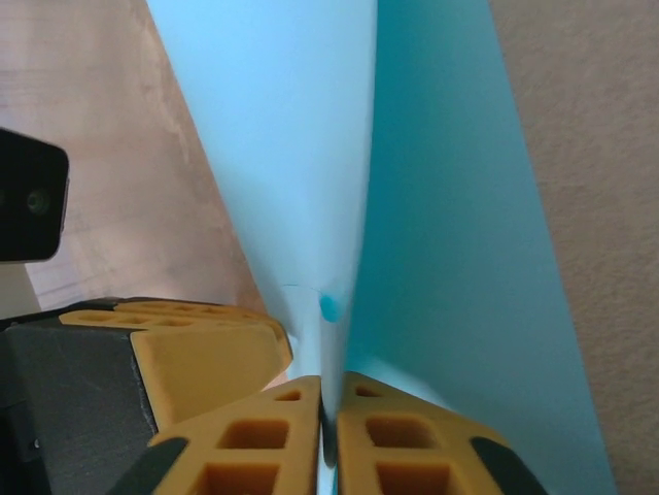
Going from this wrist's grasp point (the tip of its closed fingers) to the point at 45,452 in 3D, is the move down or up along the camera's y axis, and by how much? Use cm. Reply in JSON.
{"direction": "down", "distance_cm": 1.9}

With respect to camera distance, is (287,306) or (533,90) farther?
(287,306)

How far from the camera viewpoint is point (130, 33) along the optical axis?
157 millimetres

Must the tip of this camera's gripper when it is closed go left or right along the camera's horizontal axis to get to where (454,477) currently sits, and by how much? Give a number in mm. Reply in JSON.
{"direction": "right", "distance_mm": 17}

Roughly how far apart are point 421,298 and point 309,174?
4.3 cm

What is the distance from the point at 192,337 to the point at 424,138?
75 mm

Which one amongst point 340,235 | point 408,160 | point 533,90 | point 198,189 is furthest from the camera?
point 198,189

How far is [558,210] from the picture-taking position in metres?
0.06

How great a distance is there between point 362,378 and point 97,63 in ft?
0.67

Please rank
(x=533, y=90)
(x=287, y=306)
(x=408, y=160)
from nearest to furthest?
(x=533, y=90) < (x=408, y=160) < (x=287, y=306)

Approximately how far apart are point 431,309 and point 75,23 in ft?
0.75

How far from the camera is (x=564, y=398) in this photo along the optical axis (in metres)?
0.07

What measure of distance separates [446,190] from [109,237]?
0.29m

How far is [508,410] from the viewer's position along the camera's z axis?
0.08 meters

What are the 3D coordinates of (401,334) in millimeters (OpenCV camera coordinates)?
(18, 21, 96)

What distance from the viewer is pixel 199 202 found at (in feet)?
0.52

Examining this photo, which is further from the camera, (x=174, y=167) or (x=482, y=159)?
(x=174, y=167)

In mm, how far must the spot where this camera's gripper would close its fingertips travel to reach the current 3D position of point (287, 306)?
44

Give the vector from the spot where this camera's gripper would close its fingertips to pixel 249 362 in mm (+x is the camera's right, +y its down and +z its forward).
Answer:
(-22, -1, 20)

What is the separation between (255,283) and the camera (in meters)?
0.14

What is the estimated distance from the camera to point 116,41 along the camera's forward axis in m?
0.17

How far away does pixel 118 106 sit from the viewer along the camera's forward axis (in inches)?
7.62

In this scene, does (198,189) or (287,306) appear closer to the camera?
(287,306)

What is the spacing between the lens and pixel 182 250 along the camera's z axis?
0.620 ft

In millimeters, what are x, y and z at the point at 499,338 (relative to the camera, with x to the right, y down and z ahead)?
(32, 18, 76)

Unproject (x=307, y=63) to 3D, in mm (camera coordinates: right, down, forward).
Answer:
(-5, -42, 93)
